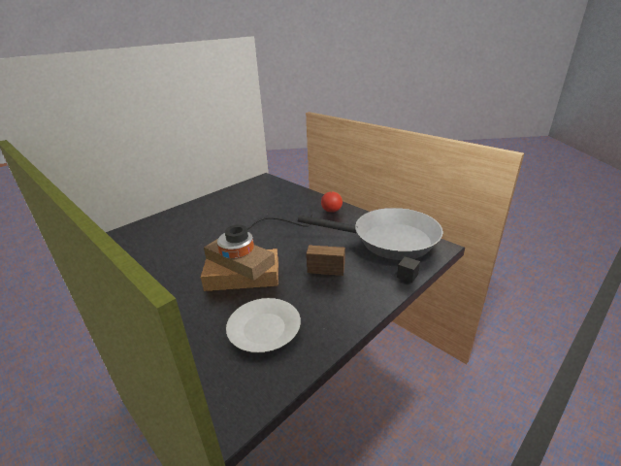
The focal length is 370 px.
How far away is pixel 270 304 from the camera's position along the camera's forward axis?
831mm

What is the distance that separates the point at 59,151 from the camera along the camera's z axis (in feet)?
3.313

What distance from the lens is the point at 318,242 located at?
107.2cm

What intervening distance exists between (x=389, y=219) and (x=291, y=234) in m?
0.307

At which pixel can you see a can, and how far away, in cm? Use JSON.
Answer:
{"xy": [235, 248], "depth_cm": 85.4}

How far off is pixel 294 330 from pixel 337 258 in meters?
0.228

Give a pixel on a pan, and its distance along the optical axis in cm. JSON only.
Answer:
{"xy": [390, 231], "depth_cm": 110.0}

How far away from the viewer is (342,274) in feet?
3.053

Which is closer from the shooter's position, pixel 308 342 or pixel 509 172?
pixel 308 342

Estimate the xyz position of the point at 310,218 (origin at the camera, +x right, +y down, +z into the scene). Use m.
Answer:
(-0.001, -0.040, 1.055)

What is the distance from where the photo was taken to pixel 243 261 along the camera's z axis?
2.827ft

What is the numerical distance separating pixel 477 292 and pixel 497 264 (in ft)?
2.911

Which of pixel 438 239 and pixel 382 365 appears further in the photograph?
pixel 382 365

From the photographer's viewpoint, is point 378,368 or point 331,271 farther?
point 378,368

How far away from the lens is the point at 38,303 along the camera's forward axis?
1985mm

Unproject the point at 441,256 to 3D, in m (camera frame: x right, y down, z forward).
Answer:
(0.350, 0.064, 0.986)

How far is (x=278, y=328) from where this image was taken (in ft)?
2.555

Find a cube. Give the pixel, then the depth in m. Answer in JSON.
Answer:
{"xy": [408, 269], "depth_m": 0.886}

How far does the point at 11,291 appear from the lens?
2081mm

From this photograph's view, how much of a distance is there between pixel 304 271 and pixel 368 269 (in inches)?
6.53
